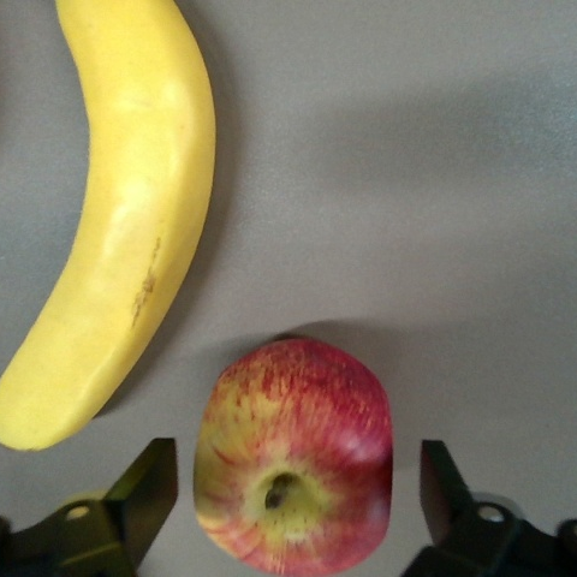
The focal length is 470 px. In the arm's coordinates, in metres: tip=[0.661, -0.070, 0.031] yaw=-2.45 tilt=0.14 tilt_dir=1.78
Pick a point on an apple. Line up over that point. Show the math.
Apple: pixel (295, 463)
Spot straight below the gripper: (297, 469)
Offset right in the picture: about 0.004 m
Offset up in the picture: about 0.021 m
Picture right, in the arm's axes = (cos(yaw), sin(yaw)) = (cos(-2.45), sin(-2.45)) = (-0.770, -0.638)
Picture up, in the arm's axes = (-sin(yaw), cos(yaw)) = (0.638, -0.770)
Move = offset right * picture right + offset up * picture up = 0.004 * (-0.770, -0.638) + 0.021 * (0.638, -0.770) = (0.010, -0.019) m
Target = tip + move = (0.661, -0.070) + (0.010, -0.019) = (0.671, -0.089) m
Distance to move = sqrt(0.010^2 + (-0.019)^2) = 0.021 m
Lined up already (within 0.02 m)? 0.021 >= 0.02, so no
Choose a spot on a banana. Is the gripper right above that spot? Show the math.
Banana: pixel (113, 228)
Spot straight below the gripper: (297, 469)
Offset right in the picture: about -0.054 m
Offset up in the picture: about 0.086 m
Picture right, in the arm's axes = (cos(yaw), sin(yaw)) = (cos(-2.45), sin(-2.45)) = (-0.770, -0.638)
Picture up, in the arm's axes = (-sin(yaw), cos(yaw)) = (0.638, -0.770)
Move = offset right * picture right + offset up * picture up = -0.054 * (-0.770, -0.638) + 0.086 * (0.638, -0.770) = (0.096, -0.032) m
Target = tip + move = (0.661, -0.070) + (0.096, -0.032) = (0.757, -0.102) m
Distance to move = sqrt(0.096^2 + (-0.032)^2) = 0.101 m
Lined up (within 0.02 m)? 0.101 >= 0.02, so no
